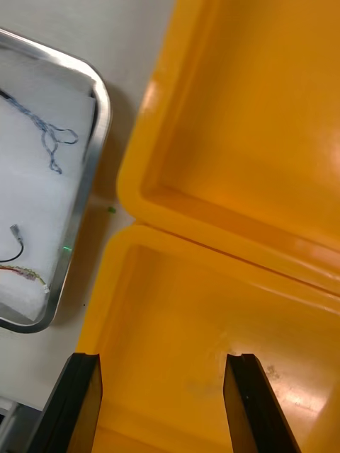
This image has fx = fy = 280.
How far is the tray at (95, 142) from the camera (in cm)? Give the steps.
Real size ≈ 22.9 cm
Opposite edges: (55, 49), (55, 314)
Size in pixels = 314 − 49 = 265 px
Distance = focal length × real size ÷ size in pixels = 280 × 22.9 ÷ 265 = 24.2 cm
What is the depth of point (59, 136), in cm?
24.6
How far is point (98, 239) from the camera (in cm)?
27.9
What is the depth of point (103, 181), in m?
0.263
